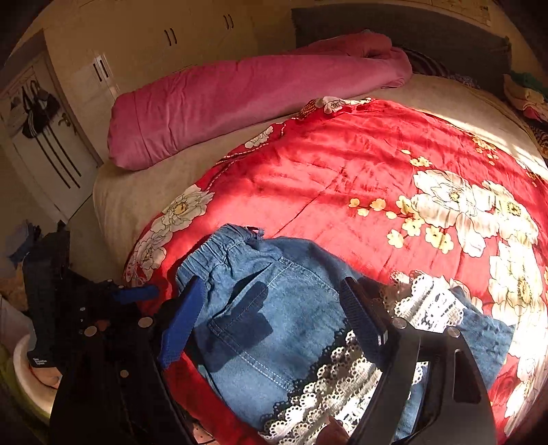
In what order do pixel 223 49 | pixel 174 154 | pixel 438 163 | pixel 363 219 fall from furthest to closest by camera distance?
1. pixel 223 49
2. pixel 174 154
3. pixel 438 163
4. pixel 363 219

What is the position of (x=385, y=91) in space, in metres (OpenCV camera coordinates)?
(0.436, -0.512, 0.597)

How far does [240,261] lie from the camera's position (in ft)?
0.65

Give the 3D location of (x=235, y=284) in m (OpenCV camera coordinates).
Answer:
(-0.034, 0.056, 0.193)

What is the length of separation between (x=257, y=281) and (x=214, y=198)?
20.3 centimetres

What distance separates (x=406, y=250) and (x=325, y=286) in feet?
0.36

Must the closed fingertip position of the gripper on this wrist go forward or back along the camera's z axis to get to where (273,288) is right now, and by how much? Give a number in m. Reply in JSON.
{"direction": "forward", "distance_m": 0.059}

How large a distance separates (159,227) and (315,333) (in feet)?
0.98

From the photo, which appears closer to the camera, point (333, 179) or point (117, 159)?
point (333, 179)

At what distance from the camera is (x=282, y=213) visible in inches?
11.41

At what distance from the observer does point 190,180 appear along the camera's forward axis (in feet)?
1.37

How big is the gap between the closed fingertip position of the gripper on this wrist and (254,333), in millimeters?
73

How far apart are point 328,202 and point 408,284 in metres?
0.17

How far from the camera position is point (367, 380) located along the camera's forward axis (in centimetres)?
11.6

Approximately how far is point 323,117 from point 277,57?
26.8cm

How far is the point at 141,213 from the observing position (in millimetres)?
379

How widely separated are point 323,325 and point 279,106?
0.55m

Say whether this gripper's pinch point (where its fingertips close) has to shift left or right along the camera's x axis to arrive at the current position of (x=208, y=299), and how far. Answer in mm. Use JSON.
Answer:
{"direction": "left", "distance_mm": 60}

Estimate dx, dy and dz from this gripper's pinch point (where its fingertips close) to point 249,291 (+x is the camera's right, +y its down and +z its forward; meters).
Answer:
(-0.021, 0.023, 0.055)

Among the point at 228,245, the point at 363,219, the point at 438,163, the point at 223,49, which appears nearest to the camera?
the point at 228,245

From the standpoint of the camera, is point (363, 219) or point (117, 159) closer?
point (363, 219)

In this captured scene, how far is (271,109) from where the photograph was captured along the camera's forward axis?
1.705ft

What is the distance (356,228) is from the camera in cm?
24.4

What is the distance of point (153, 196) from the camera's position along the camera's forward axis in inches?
16.15

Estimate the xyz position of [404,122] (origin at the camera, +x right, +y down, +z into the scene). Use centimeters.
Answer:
(30.8, -24.0, 37.5)

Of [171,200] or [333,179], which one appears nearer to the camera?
[333,179]

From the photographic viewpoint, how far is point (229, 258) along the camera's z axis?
196 millimetres
